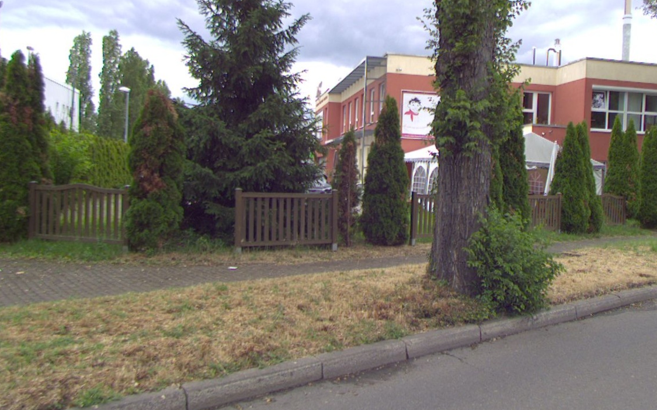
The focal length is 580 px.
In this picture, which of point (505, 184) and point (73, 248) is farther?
point (505, 184)

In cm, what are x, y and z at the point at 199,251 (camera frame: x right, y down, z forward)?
(-213, 74, 980)

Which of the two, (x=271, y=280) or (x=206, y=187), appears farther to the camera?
(x=206, y=187)

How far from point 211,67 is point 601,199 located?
452 inches

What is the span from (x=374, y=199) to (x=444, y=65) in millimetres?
5577

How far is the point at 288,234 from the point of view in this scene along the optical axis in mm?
10553

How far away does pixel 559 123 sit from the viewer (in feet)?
83.6

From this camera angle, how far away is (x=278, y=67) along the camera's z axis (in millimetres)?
11738

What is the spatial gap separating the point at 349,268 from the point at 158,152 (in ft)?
12.1

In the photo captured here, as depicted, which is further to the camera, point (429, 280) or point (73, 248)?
point (73, 248)

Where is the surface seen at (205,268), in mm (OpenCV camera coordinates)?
(-1845, 917, 8897)

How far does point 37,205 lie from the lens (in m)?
10.4

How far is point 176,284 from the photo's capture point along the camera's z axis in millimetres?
7575

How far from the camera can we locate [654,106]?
27107 millimetres

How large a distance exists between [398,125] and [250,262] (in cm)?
436

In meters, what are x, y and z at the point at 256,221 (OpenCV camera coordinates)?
(-1.27, 0.29, 10.48)

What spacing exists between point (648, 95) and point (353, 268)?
23.9m

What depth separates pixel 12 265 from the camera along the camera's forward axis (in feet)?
28.8

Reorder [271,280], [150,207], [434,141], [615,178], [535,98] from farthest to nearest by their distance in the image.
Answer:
[535,98] → [615,178] → [150,207] → [271,280] → [434,141]

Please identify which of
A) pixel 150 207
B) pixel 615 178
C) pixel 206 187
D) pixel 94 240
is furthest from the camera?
pixel 615 178

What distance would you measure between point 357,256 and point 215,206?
108 inches

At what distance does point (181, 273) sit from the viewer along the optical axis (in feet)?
27.6

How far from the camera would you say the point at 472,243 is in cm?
640
